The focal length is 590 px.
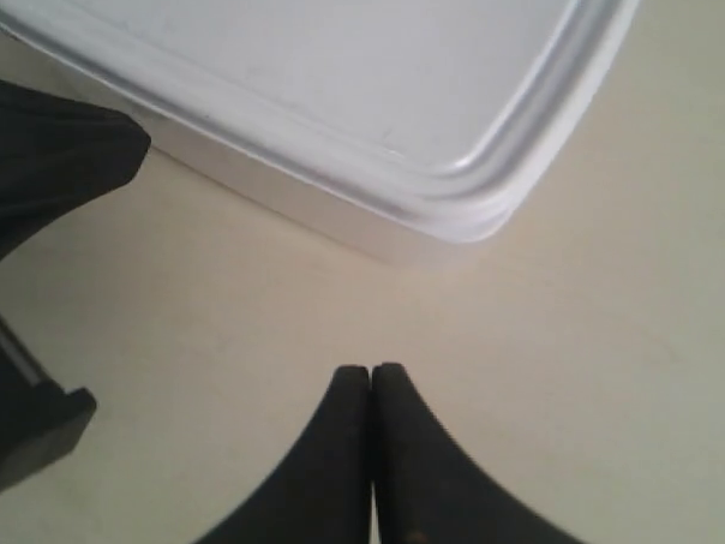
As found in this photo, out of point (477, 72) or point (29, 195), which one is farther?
point (477, 72)

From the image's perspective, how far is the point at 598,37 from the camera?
173 mm

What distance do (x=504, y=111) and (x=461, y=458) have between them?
0.113 metres

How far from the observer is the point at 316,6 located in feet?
0.602

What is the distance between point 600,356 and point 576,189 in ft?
0.212

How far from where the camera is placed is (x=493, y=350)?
21.1 centimetres

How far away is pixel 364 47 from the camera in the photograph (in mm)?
177

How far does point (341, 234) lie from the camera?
0.228m

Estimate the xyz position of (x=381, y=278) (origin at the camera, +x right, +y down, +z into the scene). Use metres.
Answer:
(0.007, 0.002, 0.222)

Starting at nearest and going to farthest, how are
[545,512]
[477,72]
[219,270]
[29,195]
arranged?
[29,195], [477,72], [545,512], [219,270]

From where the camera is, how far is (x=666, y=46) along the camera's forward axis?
0.248m

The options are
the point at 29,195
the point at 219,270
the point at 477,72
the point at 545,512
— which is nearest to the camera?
the point at 29,195

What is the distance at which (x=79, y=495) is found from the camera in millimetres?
202

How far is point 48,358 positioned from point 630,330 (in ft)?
0.684

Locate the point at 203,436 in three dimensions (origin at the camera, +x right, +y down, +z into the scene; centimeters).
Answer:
(-5.4, 5.6, 20.6)

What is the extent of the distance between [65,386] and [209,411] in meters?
0.053

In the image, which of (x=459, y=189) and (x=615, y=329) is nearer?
(x=459, y=189)

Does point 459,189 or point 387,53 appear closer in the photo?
point 459,189

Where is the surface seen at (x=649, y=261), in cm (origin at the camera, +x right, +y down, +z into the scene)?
(10.5, -0.4, 21.9)

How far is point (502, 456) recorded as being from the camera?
0.200 metres

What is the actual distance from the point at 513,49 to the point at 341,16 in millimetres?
54

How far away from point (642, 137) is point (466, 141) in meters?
0.111

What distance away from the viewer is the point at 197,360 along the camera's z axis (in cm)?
21.5
